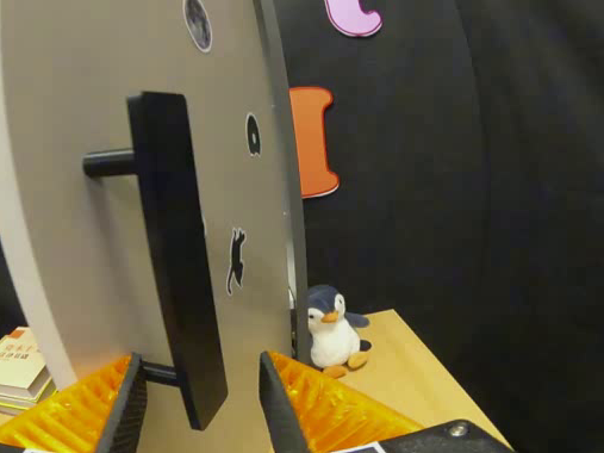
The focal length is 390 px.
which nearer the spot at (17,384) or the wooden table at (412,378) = spot at (17,384)
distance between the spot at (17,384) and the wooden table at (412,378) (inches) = 29.1
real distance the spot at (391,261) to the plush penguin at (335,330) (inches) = 16.0
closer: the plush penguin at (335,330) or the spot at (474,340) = plush penguin at (335,330)
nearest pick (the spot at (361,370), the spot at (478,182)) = spot at (361,370)
